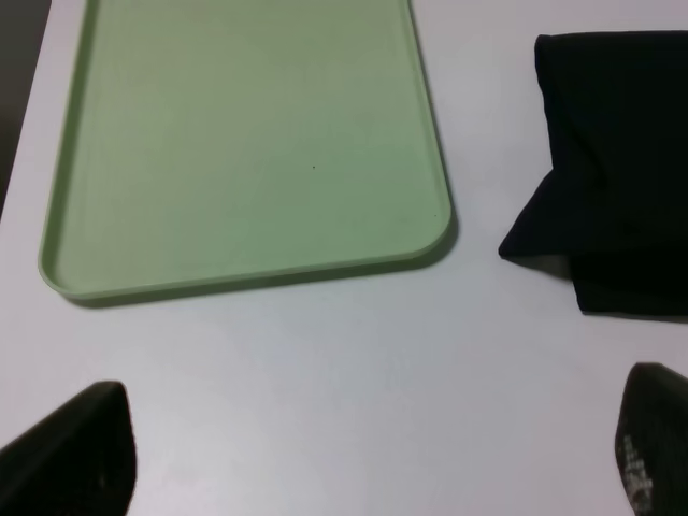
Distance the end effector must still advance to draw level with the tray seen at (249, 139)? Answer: About 36 cm along the axis.
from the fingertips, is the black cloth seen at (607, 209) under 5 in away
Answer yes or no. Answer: No
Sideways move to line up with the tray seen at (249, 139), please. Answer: Estimate: 7 cm to the left.
